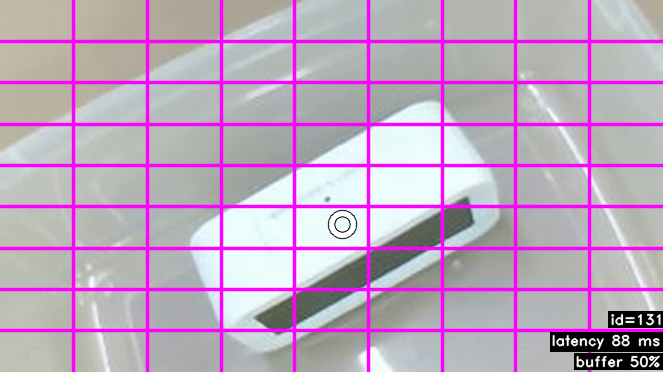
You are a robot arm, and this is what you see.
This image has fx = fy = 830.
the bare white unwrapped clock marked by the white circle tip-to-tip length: 5.2in.
